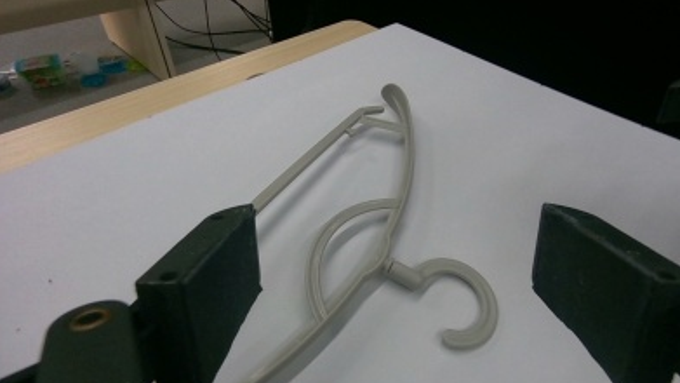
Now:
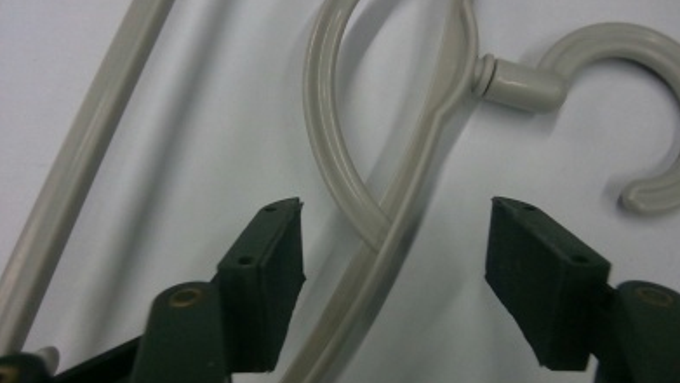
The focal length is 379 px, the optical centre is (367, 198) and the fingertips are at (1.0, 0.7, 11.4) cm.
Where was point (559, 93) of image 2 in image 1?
[420, 281]
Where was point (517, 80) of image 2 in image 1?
[402, 270]
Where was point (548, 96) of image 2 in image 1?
[416, 281]
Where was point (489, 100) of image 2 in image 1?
[390, 277]
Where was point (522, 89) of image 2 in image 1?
[404, 275]
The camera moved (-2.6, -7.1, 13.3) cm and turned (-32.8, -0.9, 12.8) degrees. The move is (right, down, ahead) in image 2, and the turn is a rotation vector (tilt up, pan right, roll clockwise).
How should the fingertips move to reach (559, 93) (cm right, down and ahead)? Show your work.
In image 1: (420, 281)
Lens distortion: small
Corrected for the turn = (420, 281) rotated by (32.8, 0.9, -12.8) degrees = (421, 43)
Disparity in x = 421 - 559 = -138 px
Pixels from centre = 421 - 367 = 54 px
Depth = (focal length × move right - pixels from centre × move ahead) / disparity = (379 × (-2.6) - 54 × 13.3) / (-138) = (-985.4 - 718.2) / (-138) = -1703.6 / (-138) = 12.3 cm
Right of the camera = (x - centre x) × depth / focal length = (559 - 367) × 12.3 / 379 = 6.2 cm
Down from the camera = (y - centre y) × depth / focal length = (93 - 198) × 12.3 / 379 = -3.4 cm
Offset = (right, down, depth) - fingertips = (6.2, -3.4, 12.3) - (1.0, 0.7, 11.4) = (5.2, -4.1, 0.9) cm
Between the fingers? no
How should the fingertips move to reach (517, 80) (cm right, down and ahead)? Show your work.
In image 1: (402, 270)
Lens distortion: small
Corrected for the turn = (402, 270) rotated by (32.8, 0.9, -12.8) degrees = (401, 35)
Disparity in x = 401 - 517 = -116 px
Pixels from centre = 401 - 367 = 34 px
Depth = (focal length × move right - pixels from centre × move ahead) / disparity = (379 × (-2.6) - 34 × 13.3) / (-116) = (-985.4 - 452.2) / (-116) = -1437.6 / (-116) = 12.4 cm
Right of the camera = (x - centre x) × depth / focal length = (517 - 367) × 12.4 / 379 = 4.9 cm
Down from the camera = (y - centre y) × depth / focal length = (80 - 198) × 12.4 / 379 = -3.9 cm
Offset = (right, down, depth) - fingertips = (4.9, -3.9, 12.4) - (1.0, 0.7, 11.4) = (3.9, -4.6, 1.0) cm
Between the fingers? no
